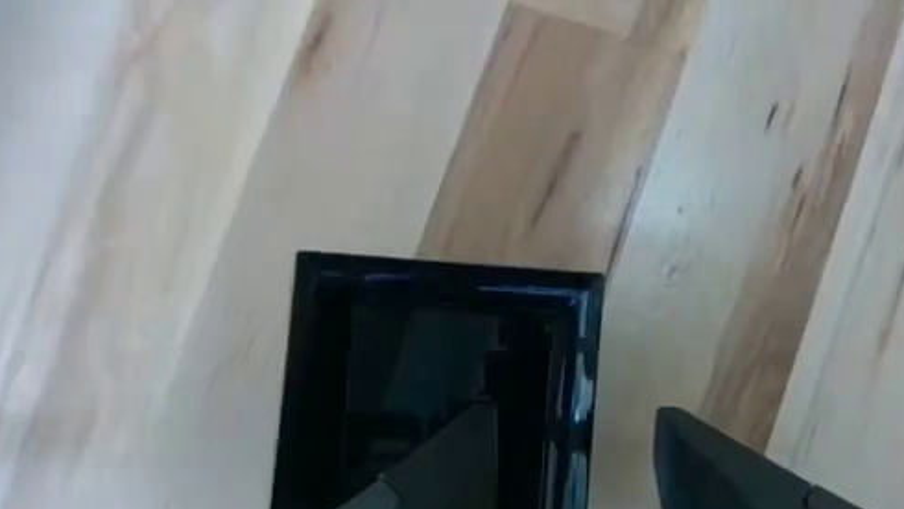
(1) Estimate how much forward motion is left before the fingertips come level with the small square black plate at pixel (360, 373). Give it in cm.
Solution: The small square black plate at pixel (360, 373) is 1.3 cm ahead.
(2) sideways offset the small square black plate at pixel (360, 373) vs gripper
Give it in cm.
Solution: Something like 4.4 cm to the left.
